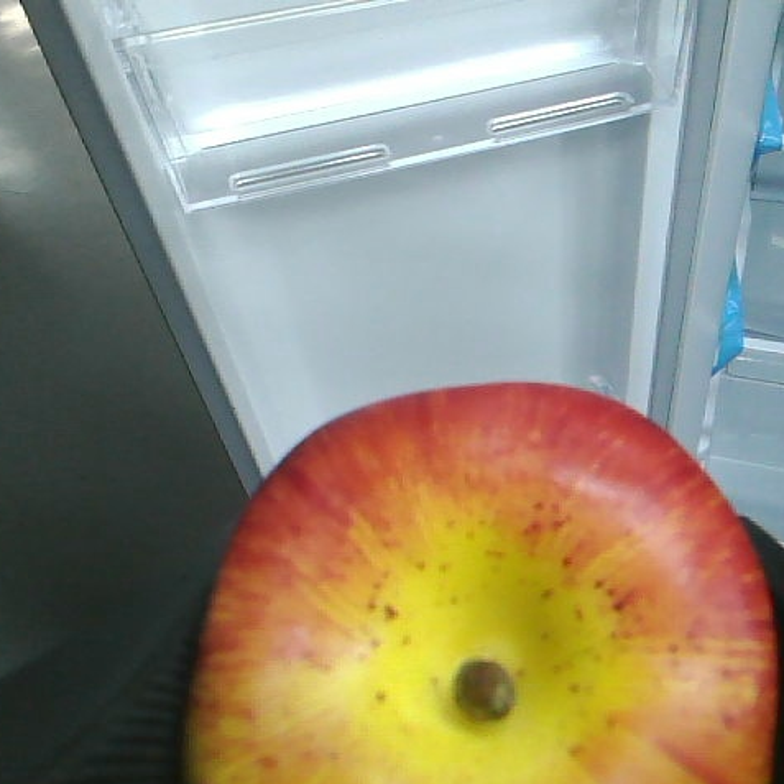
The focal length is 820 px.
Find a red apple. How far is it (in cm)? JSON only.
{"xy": [487, 610], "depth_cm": 9.1}
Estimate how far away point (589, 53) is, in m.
0.464
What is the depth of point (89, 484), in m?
1.607
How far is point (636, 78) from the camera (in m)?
0.441
